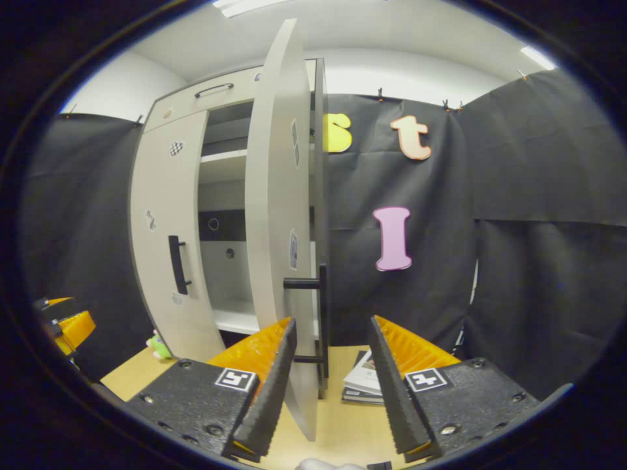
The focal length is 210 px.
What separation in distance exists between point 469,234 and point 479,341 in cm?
66.8

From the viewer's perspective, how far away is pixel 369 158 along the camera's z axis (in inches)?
34.44

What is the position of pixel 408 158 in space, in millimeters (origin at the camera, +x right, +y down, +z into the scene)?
(437, -413, 851)

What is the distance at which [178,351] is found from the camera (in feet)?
1.557

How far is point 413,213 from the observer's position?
857 mm

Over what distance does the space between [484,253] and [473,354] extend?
661 mm

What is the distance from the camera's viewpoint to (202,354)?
460 millimetres

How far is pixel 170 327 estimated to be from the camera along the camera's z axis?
0.456 m

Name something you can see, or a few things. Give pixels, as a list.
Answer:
- small green toy (159, 346)

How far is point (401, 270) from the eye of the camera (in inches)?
35.06

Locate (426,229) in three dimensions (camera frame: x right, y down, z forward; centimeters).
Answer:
(51.6, -3.2, 86.5)

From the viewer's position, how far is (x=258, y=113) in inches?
4.60

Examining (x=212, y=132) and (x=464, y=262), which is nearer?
(x=212, y=132)

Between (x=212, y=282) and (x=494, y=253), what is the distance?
1.249 metres

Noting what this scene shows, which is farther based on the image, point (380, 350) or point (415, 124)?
point (415, 124)

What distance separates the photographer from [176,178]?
0.391m

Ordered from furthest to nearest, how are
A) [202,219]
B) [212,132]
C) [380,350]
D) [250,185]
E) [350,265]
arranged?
[350,265]
[202,219]
[212,132]
[250,185]
[380,350]

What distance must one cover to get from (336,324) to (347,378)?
46.2cm
